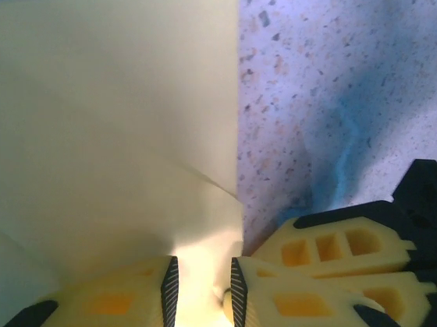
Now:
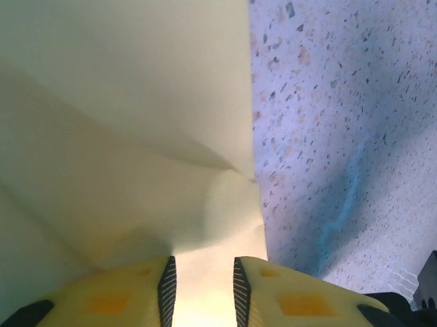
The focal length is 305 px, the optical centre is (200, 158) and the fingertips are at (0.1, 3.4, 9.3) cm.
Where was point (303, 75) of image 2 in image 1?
[280, 86]
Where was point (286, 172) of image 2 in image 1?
[264, 184]
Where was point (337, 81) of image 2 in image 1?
[317, 89]
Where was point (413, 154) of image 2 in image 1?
[399, 154]
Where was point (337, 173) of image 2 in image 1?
[320, 179]
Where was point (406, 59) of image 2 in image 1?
[390, 62]
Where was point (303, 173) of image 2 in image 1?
[283, 183]
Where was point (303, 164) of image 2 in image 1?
[282, 175]
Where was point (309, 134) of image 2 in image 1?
[288, 144]
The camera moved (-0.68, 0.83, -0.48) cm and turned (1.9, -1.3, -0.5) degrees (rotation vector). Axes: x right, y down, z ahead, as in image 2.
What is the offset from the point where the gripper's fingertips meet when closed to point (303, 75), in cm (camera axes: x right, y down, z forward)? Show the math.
Same point in image 1: (280, 86)
Lens distortion: small
Corrected for the turn = (280, 86) rotated by (-1.9, 1.3, 0.5) degrees = (287, 97)
Parallax in y = 97 - 75 = 22 px
Pixels from centre = 97 - 158 = -61 px
Depth = (focal length · move down - pixels from centre · move ahead) / parallax = (305 · 0.83 - (-61) · (-0.48)) / 22 = (253.15 - 29.28) / 22 = 223.87 / 22 = 10.2 cm
Right of the camera = (x - centre x) · depth / focal length = (303 - 200) · 10.2 / 305 = 3.4 cm
Down from the camera = (y - centre y) · depth / focal length = (75 - 158) · 10.2 / 305 = -2.8 cm
Offset = (right, down, depth) - fingertips = (3.4, -2.8, 10.2) - (0.1, 3.4, 9.3) = (3.3, -6.2, 0.9) cm
Would the fingertips close on that exact spot? no
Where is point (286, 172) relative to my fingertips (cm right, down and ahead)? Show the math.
Same point in image 1: (264, 184)
Lens distortion: small
Corrected for the turn = (264, 184) rotated by (-1.9, 1.3, 0.5) degrees = (271, 195)
Parallax in y = 195 - 172 = 23 px
Pixels from centre = 195 - 158 = 37 px
Depth = (focal length · move down - pixels from centre · move ahead) / parallax = (305 · 0.83 - 37 · (-0.48)) / 23 = (253.15 - (-17.76)) / 23 = 270.91 / 23 = 11.8 cm
Right of the camera = (x - centre x) · depth / focal length = (286 - 200) · 11.8 / 305 = 3.3 cm
Down from the camera = (y - centre y) · depth / focal length = (172 - 158) · 11.8 / 305 = 0.5 cm
Offset = (right, down, depth) - fingertips = (3.3, 0.5, 11.8) - (0.1, 3.4, 9.3) = (3.2, -2.9, 2.5) cm
Would the fingertips close on that exact spot? no
